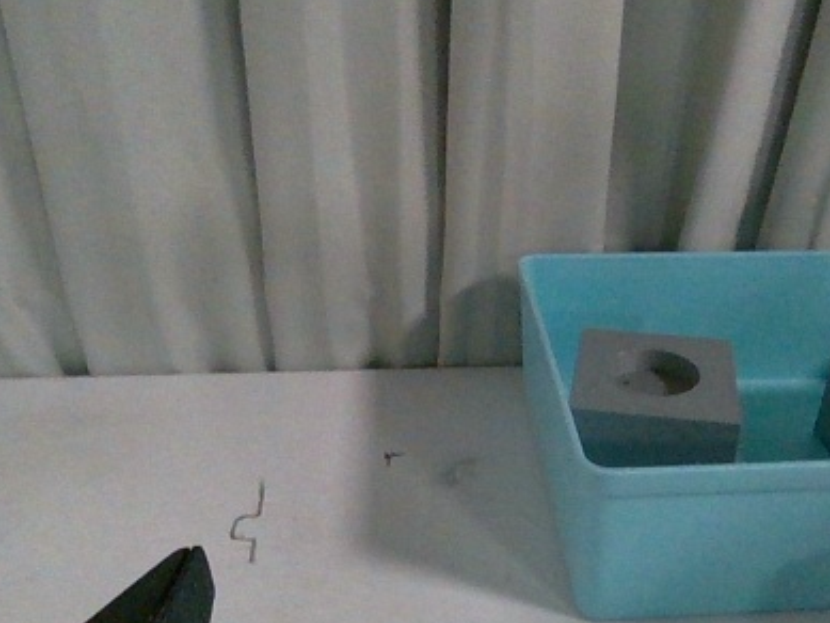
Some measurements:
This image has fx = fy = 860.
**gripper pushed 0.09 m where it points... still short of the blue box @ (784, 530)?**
Yes

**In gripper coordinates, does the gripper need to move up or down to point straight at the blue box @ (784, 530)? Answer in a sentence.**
For pointing at the blue box @ (784, 530), the required vertical shift in the gripper's own frame is down.

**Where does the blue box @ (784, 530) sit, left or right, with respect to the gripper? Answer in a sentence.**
Measured against the claw, the blue box @ (784, 530) lies right.

